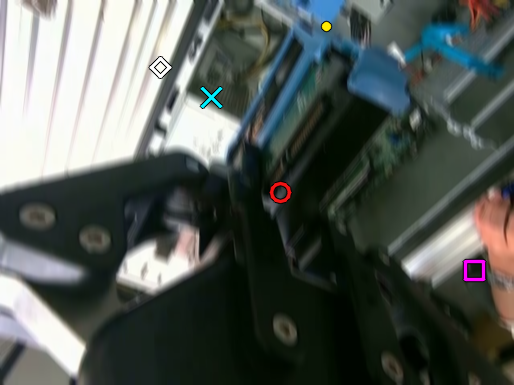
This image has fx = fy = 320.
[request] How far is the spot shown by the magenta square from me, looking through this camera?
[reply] around 74.6 centimetres
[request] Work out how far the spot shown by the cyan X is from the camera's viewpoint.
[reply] around 34.4 centimetres
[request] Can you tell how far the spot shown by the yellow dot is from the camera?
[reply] around 27.0 centimetres
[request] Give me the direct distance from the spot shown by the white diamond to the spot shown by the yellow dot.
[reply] around 15.2 centimetres
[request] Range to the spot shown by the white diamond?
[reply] around 29.0 centimetres
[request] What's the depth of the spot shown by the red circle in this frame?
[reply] around 12.4 centimetres
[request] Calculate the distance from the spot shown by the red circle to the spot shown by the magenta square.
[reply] around 82.6 centimetres
